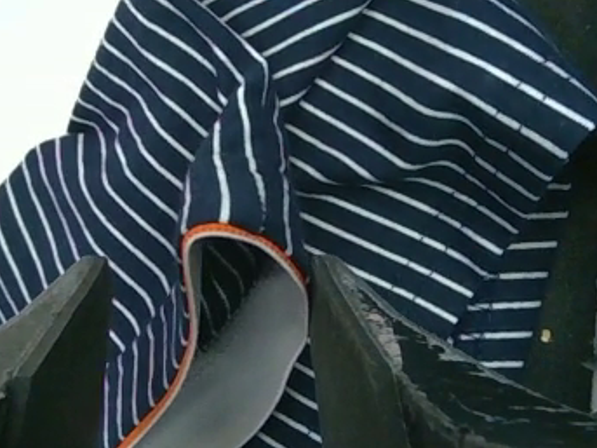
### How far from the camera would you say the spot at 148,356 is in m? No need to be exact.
That's 0.17 m.

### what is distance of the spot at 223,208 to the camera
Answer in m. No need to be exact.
I'd say 0.15 m.

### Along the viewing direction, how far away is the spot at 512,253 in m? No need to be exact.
I'd estimate 0.16 m.

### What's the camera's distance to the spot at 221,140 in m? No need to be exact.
Estimated at 0.16 m.

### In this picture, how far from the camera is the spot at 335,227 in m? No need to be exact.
Maybe 0.16 m.

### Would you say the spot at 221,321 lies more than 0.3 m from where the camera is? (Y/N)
N

